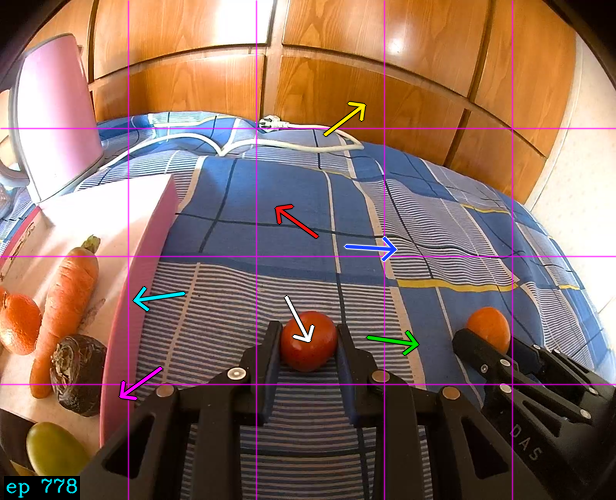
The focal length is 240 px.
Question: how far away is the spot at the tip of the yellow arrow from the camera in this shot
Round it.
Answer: 33 cm

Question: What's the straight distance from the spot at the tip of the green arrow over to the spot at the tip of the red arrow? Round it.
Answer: 15 cm

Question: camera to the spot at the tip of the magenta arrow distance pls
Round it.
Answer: 6 cm

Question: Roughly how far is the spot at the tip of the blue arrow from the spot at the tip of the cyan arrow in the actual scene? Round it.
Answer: 18 cm

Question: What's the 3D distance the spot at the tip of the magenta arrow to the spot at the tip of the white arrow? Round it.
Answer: 9 cm

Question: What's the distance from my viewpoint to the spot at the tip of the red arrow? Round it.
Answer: 19 cm

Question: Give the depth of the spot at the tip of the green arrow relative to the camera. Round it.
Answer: 13 cm

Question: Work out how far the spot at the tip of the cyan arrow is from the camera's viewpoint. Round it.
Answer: 9 cm

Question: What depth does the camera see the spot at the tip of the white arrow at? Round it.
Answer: 10 cm

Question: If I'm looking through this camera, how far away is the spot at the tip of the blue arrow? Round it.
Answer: 19 cm

